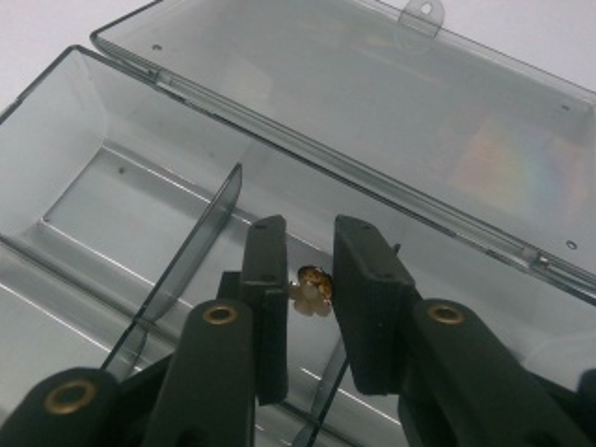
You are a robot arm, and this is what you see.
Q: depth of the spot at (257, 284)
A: 72 millimeters
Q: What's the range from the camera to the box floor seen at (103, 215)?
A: 147 millimeters
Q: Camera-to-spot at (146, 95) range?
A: 130 millimeters
